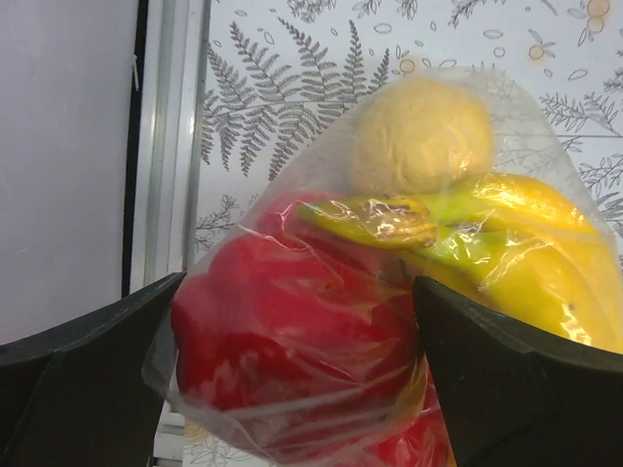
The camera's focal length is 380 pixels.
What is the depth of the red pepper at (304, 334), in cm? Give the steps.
True size: about 6.9 cm
Edge pixels: (212, 409), (377, 276)
Size in the image = sqrt((377 - 212)^2 + (409 - 276)^2) = 212 px
Distance = focal length * true size / size in the image = 380 * 6.9 / 212 = 12.4 cm
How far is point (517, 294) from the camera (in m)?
0.134
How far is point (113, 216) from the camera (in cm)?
27.4
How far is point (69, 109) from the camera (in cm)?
21.2
